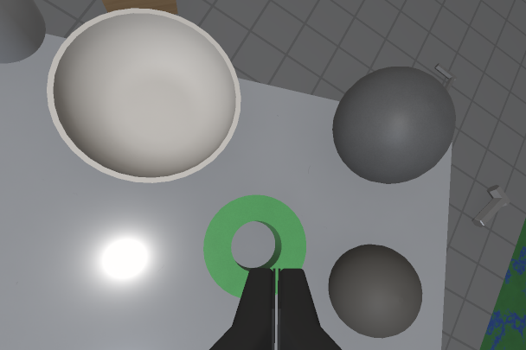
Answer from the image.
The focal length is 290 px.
lateral and vertical end effector move to the bowl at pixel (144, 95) ... Left by 0.09 metres, then up by 0.05 metres
axial distance tip to the ball at pixel (394, 124) ... 0.09 metres
remaining stroke from fingertips to the ball at pixel (375, 290) ... 0.07 metres
Own-frame vertical end effector shift toward the ball at pixel (394, 124) ... Up
the ball at pixel (375, 290) lateral offset from jaws ... Right by 0.05 metres
